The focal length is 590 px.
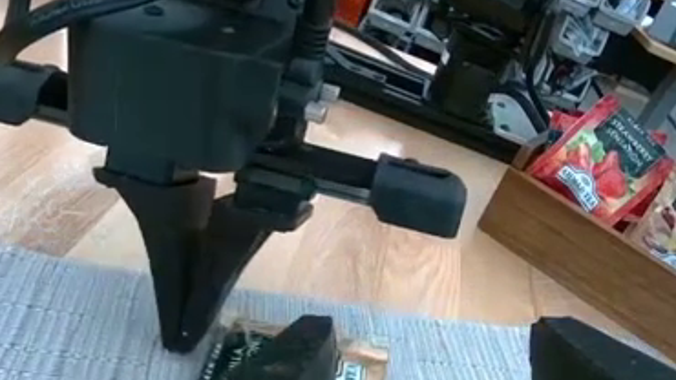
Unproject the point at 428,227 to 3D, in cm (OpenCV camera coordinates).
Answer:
(3.4, 1.4, 22.1)

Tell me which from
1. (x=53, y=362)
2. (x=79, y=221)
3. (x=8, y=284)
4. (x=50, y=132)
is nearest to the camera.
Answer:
(x=53, y=362)

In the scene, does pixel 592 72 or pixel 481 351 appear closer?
pixel 481 351

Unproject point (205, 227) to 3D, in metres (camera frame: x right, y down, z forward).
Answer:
(-0.050, 0.015, 0.230)

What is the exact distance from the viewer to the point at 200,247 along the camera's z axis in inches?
9.06

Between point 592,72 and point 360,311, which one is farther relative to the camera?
point 592,72

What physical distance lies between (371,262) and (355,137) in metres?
0.145

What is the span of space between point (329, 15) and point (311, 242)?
0.141m

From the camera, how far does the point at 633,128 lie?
391mm

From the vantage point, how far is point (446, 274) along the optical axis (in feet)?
1.123

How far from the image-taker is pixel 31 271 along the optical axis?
253 millimetres

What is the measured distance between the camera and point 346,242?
1.116 feet

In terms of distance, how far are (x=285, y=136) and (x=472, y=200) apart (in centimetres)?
23.3

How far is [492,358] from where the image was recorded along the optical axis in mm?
292

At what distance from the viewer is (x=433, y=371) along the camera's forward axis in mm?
272

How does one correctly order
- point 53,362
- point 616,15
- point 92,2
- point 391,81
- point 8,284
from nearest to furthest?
point 92,2 < point 53,362 < point 8,284 < point 391,81 < point 616,15

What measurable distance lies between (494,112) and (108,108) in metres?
0.389

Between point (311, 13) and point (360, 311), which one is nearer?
point (311, 13)

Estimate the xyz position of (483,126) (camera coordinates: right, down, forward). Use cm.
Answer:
(12.4, -5.3, 50.1)

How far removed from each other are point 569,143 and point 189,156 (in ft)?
0.965

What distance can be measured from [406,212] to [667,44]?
2049 mm

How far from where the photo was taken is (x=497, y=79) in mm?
483

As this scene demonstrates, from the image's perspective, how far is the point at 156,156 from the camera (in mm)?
177
